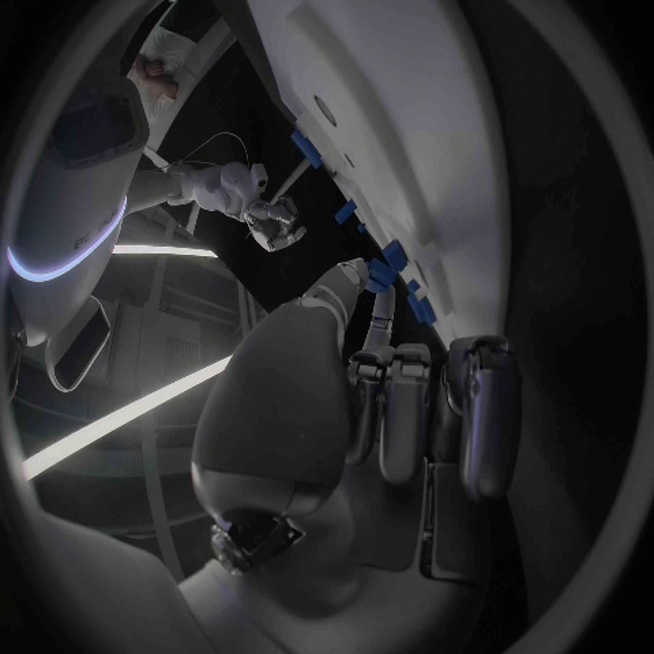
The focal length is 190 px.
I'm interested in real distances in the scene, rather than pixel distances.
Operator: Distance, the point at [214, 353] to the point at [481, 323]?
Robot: about 292.3 cm
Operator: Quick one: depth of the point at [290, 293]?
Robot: about 143.1 cm
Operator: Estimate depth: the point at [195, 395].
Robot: about 196.8 cm
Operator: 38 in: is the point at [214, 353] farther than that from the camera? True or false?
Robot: true
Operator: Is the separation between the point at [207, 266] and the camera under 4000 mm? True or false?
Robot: true
